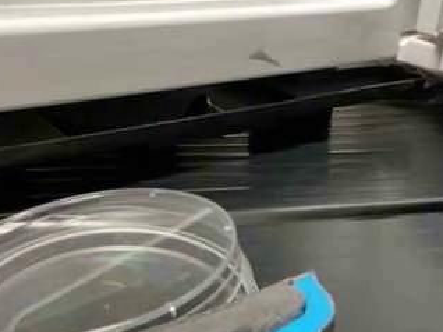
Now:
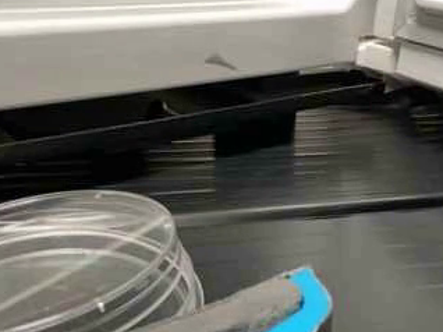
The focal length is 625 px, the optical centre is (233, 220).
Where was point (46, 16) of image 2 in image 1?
[95, 12]
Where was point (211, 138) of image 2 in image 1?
[249, 133]
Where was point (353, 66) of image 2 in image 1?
[393, 61]
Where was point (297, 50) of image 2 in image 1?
[338, 46]
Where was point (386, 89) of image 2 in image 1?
[425, 86]
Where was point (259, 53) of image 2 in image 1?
[301, 49]
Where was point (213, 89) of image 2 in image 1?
[254, 85]
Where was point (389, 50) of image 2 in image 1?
[432, 47]
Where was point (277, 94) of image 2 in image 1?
[317, 90]
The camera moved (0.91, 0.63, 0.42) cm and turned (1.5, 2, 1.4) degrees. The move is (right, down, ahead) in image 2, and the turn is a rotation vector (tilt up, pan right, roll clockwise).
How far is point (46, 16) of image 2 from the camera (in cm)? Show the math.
Match in image 1: (95, 12)
Lens distortion: small
With the camera's turn undone = (95, 12) rotated by (-1.5, -2, -1.4) degrees = (68, 32)
Shift in x = 68 - 46 = 22 px
Pixels from centre = 68 - 233 = -165 px
Depth = (focal length * move right - pixels from centre * move ahead) / shift = (625 * 0.91 - (-165) * 0.42) / 22 = (568.75 - (-69.3)) / 22 = 638.05 / 22 = 29.0 cm
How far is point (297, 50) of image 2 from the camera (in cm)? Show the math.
Match in image 1: (338, 46)
Lens distortion: small
With the camera's turn undone = (338, 46) rotated by (-1.5, -2, -1.4) degrees = (311, 62)
Shift in x = 311 - 297 = 14 px
Pixels from centre = 311 - 233 = 78 px
Depth = (focal length * move right - pixels from centre * move ahead) / shift = (625 * 0.91 - 78 * 0.42) / 14 = (568.75 - 32.76) / 14 = 535.99 / 14 = 38.3 cm
